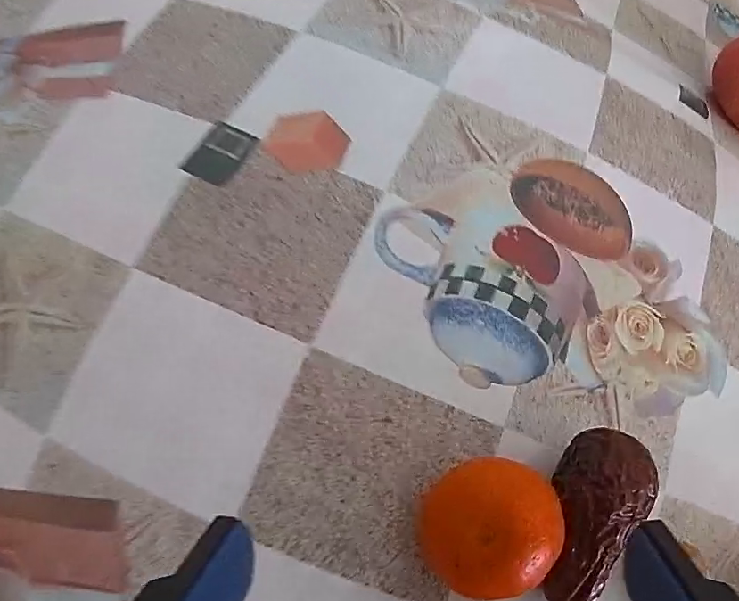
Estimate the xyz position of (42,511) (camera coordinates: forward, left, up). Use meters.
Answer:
(0.138, 0.103, -0.060)

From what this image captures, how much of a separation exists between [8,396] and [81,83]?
0.432 feet

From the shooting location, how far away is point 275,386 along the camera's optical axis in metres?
0.17

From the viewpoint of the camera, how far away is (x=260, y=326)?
0.562 ft

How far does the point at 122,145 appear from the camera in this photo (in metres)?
0.19

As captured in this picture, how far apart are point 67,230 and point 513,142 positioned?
0.572 ft

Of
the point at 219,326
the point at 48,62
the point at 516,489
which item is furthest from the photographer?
the point at 48,62

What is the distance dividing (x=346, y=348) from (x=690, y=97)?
242 mm

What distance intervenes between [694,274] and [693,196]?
0.137 feet

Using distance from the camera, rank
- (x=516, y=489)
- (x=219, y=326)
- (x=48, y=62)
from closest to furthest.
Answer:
(x=516, y=489) → (x=219, y=326) → (x=48, y=62)

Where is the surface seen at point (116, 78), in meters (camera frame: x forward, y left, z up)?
(0.202, 0.108, 0.096)

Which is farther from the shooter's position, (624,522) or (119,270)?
(119,270)

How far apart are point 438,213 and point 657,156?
117 mm

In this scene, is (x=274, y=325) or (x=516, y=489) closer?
(x=516, y=489)

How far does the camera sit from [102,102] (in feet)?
0.64

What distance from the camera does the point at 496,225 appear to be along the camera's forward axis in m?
0.20

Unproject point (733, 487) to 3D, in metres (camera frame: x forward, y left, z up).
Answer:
(0.171, -0.142, -0.070)

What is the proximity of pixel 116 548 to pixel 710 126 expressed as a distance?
0.33 metres

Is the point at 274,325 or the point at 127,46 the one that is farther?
the point at 127,46

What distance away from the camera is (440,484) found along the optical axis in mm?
139

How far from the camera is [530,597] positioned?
0.483ft

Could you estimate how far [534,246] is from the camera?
19.6 cm

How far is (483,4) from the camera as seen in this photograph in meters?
0.25
